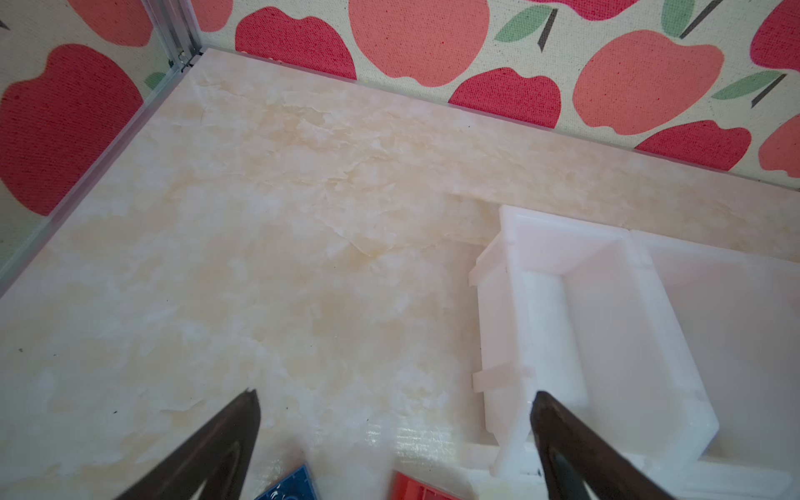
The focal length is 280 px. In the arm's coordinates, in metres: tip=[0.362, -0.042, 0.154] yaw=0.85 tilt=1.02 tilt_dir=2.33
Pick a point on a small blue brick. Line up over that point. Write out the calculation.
Small blue brick: at (291, 484)
Spot straight below the gripper: (363, 418)
Offset right in the picture ≈ -0.045 m
Offset up in the picture ≈ -0.034 m
Picture right, in the arm's axes = (cos(yaw), sin(yaw)) = (cos(0.85), sin(0.85)) = (0.660, 0.751)
Picture up, in the arm's axes = (-sin(yaw), cos(yaw)) = (-0.751, 0.660)
Move = offset right × picture right + offset up × picture up = -0.045 × (0.660, 0.751) + (-0.034) × (-0.751, 0.660) = (-0.004, -0.056) m
Goal = tip + move = (0.362, -0.042) + (-0.004, -0.056) = (0.358, -0.098) m
Distance to move = √((-0.004)² + (-0.056)²) = 0.056 m
Lined up before moving (within 0.02 m)? 0.056 ≥ 0.02, so no
